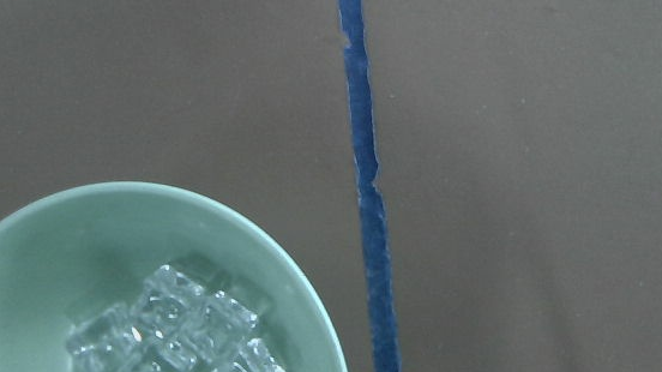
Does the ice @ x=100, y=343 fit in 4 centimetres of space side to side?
yes

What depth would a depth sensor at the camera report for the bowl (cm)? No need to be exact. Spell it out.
twenty centimetres

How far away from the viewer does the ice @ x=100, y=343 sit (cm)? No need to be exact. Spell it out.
twenty-one centimetres

